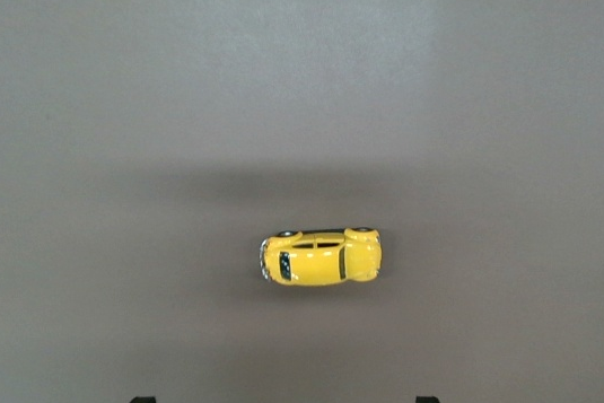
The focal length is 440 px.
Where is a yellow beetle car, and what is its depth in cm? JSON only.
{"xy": [313, 256], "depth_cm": 37.6}
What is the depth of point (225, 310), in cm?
42.8
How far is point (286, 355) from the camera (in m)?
0.445
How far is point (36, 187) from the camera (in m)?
0.385
